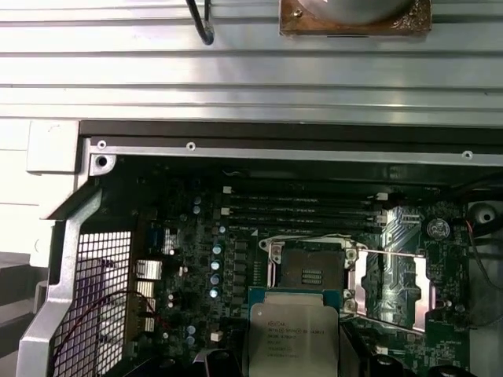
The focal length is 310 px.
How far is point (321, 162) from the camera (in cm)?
16.3
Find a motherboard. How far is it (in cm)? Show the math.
Position in the image: (244, 251)
Endpoints: (135, 275), (468, 275)
Size in the image = 468 - 135 = 333 px
True size ~ 30.7 cm
Depth = focal length * true size / size in the image = 310 * 30.7 / 333 = 28.6 cm
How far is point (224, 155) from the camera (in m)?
0.162
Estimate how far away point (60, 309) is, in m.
0.173
